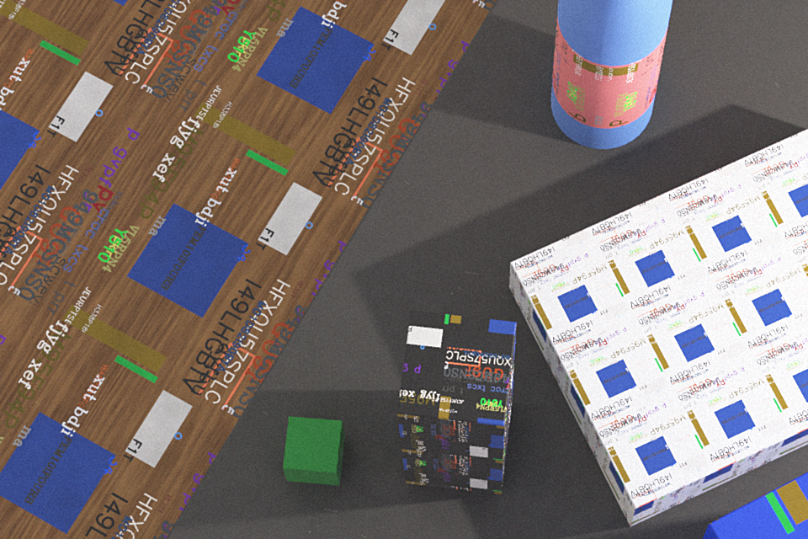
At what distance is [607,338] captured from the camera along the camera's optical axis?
1593 millimetres

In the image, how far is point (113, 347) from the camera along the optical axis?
7.732 feet

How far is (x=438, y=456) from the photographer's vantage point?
60.45 inches

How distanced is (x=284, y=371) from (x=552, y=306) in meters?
0.20

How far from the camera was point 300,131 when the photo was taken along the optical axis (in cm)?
242.8

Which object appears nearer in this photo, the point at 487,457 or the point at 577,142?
the point at 487,457

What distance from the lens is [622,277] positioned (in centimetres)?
160.7

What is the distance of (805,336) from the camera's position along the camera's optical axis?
158.9 cm

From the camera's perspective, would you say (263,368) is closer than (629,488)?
No

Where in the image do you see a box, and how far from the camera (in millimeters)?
[456, 401], 1448 millimeters

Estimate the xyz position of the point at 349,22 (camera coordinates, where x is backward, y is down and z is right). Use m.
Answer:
(-2.468, -0.266, -0.058)

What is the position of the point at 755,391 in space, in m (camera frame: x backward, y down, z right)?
(-1.577, 0.084, 0.241)

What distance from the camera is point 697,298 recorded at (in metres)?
1.60

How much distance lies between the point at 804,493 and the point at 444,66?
119.4 centimetres

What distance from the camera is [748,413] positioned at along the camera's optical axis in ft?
5.16

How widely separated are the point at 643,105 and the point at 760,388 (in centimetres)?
22.4

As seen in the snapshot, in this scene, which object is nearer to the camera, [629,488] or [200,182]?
[629,488]

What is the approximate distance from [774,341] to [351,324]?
304 millimetres
